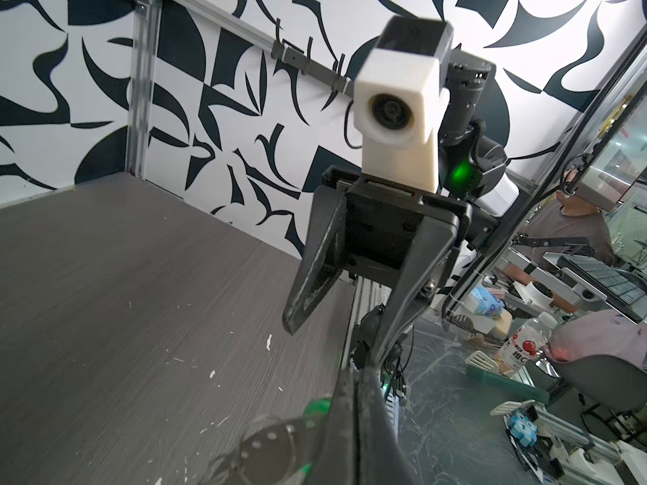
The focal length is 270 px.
The spot at (468, 138) or the spot at (623, 161), farther from camera? Answer: The spot at (623, 161).
What's the camera's distance to the spot at (563, 114)? I need it in cm. Answer: About 55.5 cm.
Along the viewing direction, how far away is the spot at (143, 296)? I need it in cm. Answer: About 54.4 cm.
